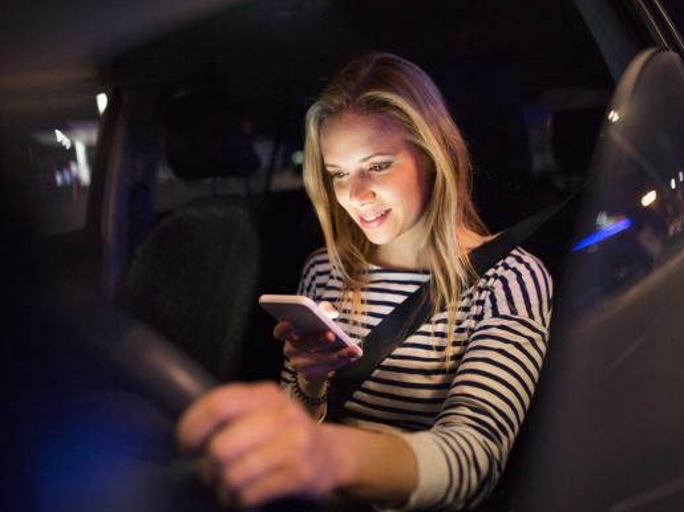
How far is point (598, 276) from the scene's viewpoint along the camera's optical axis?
837mm

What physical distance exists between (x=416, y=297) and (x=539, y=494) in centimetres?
45

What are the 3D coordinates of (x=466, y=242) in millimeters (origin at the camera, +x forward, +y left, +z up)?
(1145, -279, 31)

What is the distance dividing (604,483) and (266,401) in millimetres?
579

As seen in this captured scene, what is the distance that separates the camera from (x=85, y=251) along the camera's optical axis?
865 mm

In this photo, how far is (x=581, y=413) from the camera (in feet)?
2.54

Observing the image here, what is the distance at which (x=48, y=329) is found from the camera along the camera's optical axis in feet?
1.81

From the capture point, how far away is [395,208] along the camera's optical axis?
1.11m

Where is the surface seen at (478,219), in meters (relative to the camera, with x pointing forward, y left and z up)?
(1.22, -0.33, 0.09)

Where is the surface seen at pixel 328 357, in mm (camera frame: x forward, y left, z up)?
(914, 24, -182)

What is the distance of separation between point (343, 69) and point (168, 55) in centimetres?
52

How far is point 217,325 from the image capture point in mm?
1332

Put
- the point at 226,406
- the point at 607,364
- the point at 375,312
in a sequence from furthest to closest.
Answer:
the point at 375,312
the point at 607,364
the point at 226,406

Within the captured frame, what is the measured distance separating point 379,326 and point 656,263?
522 mm

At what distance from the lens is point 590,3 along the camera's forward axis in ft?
3.96

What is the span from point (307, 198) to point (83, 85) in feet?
2.21

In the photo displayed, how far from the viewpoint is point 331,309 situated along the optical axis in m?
1.12

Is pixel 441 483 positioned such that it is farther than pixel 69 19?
No

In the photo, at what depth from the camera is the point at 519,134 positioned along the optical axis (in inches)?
48.6

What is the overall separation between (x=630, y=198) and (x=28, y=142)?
3.02ft

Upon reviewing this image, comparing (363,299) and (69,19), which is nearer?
(69,19)

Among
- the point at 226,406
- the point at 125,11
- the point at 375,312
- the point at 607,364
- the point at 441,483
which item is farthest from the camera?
the point at 375,312

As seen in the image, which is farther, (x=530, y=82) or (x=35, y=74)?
(x=530, y=82)
